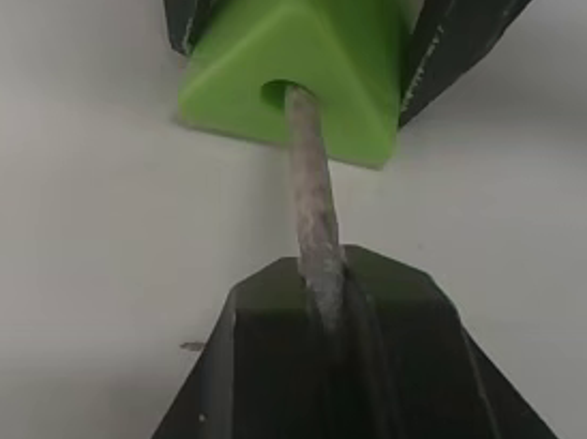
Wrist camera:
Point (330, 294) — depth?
Approximately 86 millimetres

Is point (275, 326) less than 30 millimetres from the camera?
Nope

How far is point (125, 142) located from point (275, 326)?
Approximately 55 millimetres

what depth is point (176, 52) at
Approximately 127 millimetres

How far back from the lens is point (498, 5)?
Approximately 107 millimetres

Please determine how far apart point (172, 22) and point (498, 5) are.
Approximately 43 millimetres

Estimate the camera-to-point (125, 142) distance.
Approximately 121 millimetres

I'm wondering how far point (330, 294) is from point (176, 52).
Approximately 57 millimetres

